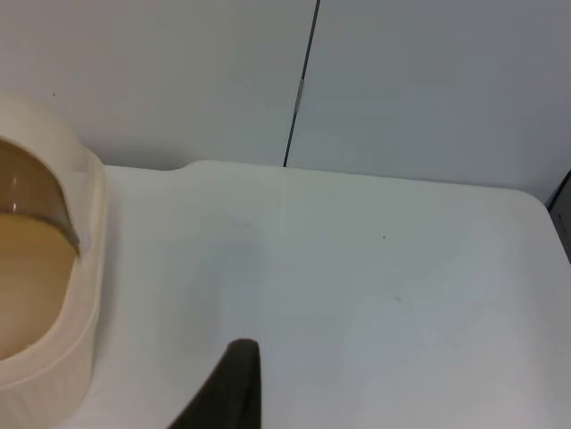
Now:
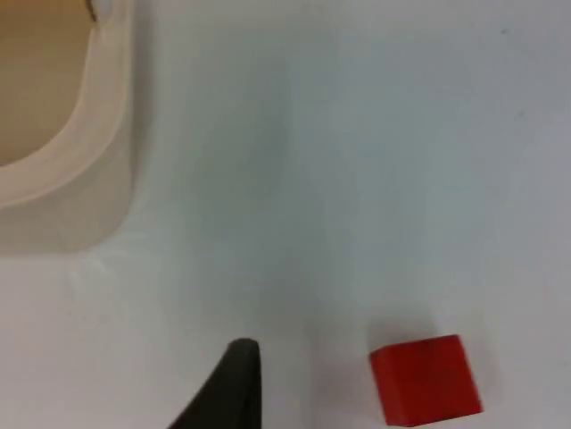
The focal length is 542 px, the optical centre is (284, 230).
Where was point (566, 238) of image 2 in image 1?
[438, 398]
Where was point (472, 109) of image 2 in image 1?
[360, 300]
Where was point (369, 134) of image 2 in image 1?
[283, 321]
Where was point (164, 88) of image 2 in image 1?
[123, 293]
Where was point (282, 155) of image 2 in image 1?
[214, 341]
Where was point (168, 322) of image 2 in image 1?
out of view
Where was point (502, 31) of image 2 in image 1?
[380, 242]
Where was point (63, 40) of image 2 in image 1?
[46, 260]
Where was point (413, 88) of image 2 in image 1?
[315, 285]
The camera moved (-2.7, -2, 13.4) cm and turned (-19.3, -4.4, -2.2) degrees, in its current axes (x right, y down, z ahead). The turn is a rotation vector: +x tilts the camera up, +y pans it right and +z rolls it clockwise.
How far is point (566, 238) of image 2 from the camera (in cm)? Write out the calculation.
In image 1: (438, 398)
Lens distortion: small
Corrected for the turn = (438, 398) rotated by (19.3, 4.4, 2.2) degrees = (473, 218)
Shift in x = 473 - 566 = -93 px
Pixels from centre = 473 - 284 = 189 px
Depth = (focal length · move right - pixels from centre · move ahead) / shift = (542 · (-2.7) - 189 · 13.4) / (-93) = (-1463.4 - 2532.6) / (-93) = -3996 / (-93) = 43.0 cm
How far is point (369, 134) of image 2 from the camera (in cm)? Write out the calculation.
In image 1: (283, 321)
Lens distortion: small
Corrected for the turn = (283, 321) rotated by (19.3, 4.4, 2.2) degrees = (325, 137)
Shift in x = 325 - 369 = -44 px
Pixels from centre = 325 - 284 = 41 px
Depth = (focal length · move right - pixels from centre · move ahead) / shift = (542 · (-2.7) - 41 · 13.4) / (-44) = (-1463.4 - 549.4) / (-44) = -2012.8 / (-44) = 45.7 cm
